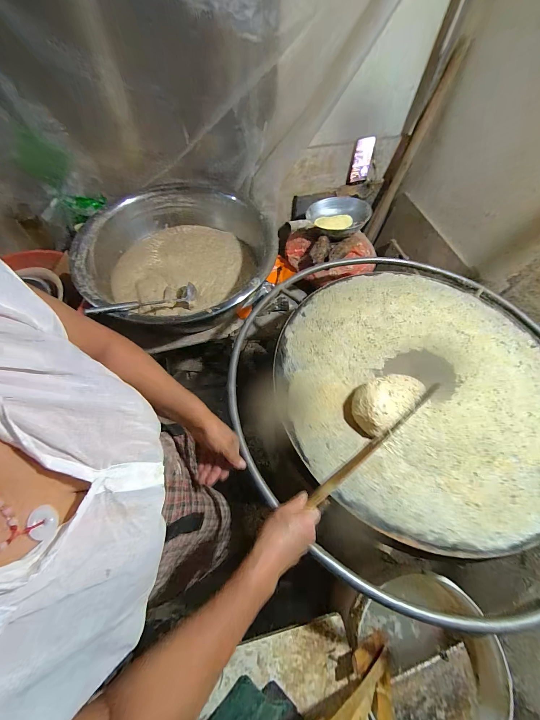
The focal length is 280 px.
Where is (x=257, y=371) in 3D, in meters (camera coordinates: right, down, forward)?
(-0.072, 0.068, 1.602)

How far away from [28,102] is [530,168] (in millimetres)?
1429

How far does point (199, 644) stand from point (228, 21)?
128.4 centimetres

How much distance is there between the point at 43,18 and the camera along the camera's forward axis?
67.6 centimetres

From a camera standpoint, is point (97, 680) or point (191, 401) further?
point (191, 401)

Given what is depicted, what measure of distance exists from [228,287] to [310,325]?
0.416 metres

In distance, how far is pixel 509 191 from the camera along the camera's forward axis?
2.793 ft

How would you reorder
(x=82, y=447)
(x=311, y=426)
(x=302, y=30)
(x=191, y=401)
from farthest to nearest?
(x=302, y=30), (x=311, y=426), (x=191, y=401), (x=82, y=447)

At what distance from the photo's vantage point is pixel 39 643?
0.608 feet

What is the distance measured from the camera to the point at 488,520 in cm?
47.9

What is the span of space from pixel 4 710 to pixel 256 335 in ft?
2.654

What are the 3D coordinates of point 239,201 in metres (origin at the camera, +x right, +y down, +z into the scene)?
(-0.106, -0.558, 0.983)

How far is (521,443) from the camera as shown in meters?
0.546

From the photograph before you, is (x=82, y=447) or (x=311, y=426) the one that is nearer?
(x=82, y=447)

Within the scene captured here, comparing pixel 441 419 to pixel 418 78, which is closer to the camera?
pixel 441 419

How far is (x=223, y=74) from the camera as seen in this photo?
87.5cm

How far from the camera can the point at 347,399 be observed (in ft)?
1.888

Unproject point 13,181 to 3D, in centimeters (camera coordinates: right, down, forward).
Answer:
(-79.8, -55.6, 86.6)

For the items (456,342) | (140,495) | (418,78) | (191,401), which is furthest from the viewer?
(418,78)

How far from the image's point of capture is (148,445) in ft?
1.029

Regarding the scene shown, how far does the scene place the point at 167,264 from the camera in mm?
981

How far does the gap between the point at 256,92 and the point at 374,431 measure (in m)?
1.073

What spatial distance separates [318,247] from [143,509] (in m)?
0.885
